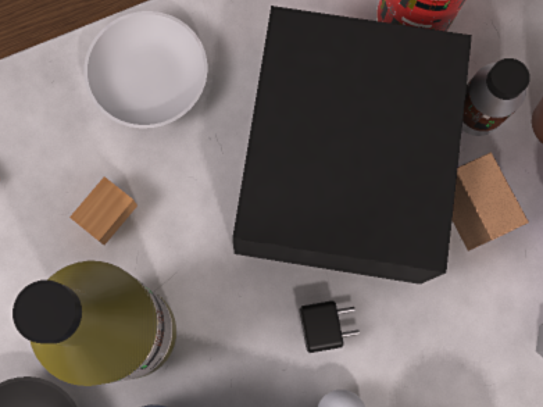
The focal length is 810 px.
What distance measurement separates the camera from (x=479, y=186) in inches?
25.19

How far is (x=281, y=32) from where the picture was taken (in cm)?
63.4

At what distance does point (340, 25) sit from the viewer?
637 mm

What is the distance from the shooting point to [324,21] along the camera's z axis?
25.08 inches

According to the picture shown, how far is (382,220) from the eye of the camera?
60.9cm

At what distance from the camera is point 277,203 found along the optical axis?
609 millimetres

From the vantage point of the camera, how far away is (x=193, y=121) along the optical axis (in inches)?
28.18

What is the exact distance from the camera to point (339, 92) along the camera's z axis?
0.63m

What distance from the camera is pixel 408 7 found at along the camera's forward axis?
65.3 centimetres
